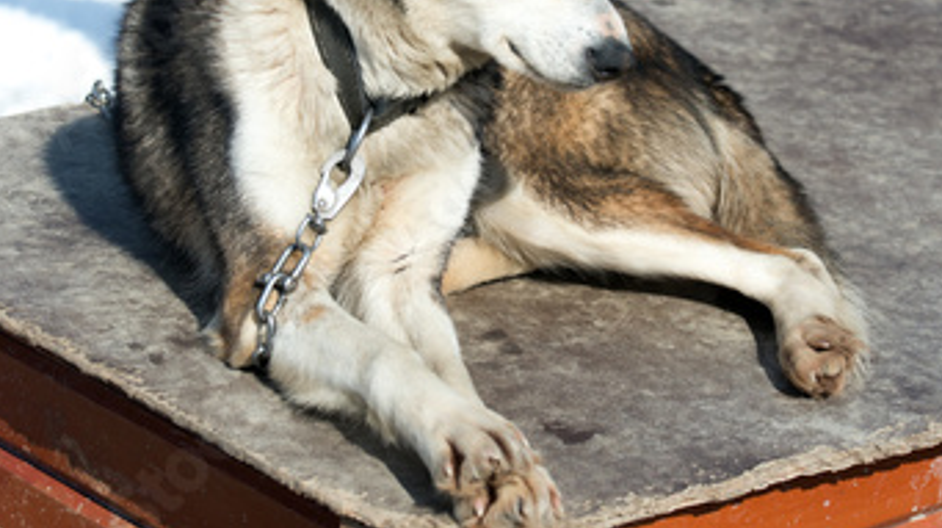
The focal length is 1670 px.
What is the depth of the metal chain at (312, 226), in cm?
254.9
